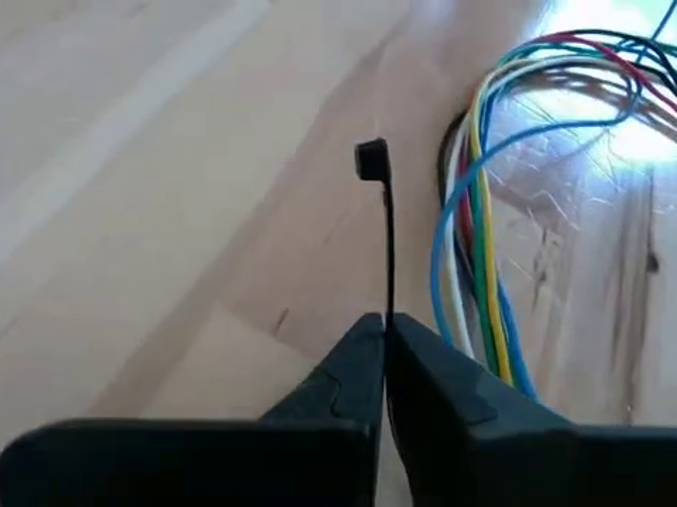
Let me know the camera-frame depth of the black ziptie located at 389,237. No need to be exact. 14 cm.
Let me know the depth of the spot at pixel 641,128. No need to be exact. 21 cm.
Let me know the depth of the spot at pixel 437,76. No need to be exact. 18 cm.
